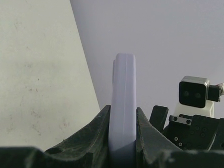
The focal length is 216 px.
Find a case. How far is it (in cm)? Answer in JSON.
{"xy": [123, 83], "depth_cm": 11.4}
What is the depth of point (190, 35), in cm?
77.0
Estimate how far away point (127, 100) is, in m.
0.108
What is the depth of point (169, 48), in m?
0.784
